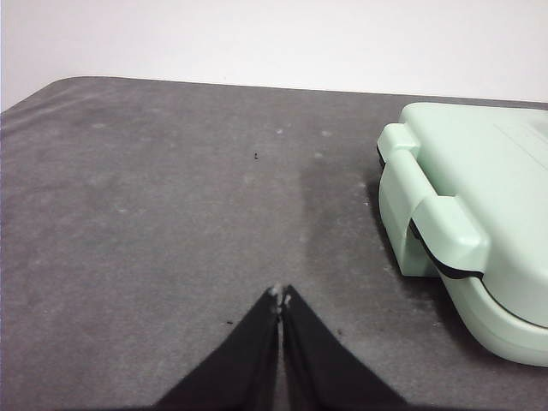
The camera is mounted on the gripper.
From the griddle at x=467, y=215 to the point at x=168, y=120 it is 16.4 inches.
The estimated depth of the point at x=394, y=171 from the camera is 12.0 inches.
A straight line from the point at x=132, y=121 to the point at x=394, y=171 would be 14.5 inches long.
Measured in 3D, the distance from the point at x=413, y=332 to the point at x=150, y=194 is 10.3 inches.
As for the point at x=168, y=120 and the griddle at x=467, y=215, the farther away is the point at x=168, y=120.
